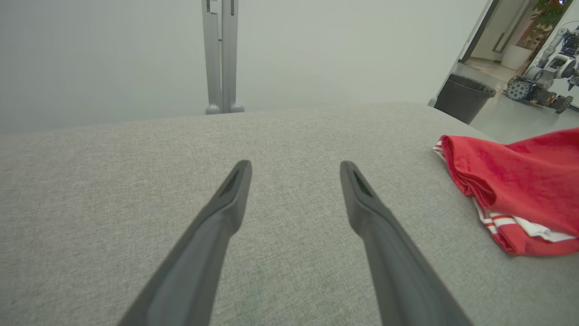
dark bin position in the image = 463,98
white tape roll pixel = no white tape roll in this image
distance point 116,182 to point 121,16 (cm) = 42.3
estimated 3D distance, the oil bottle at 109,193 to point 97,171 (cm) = no oil bottle in view
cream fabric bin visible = no
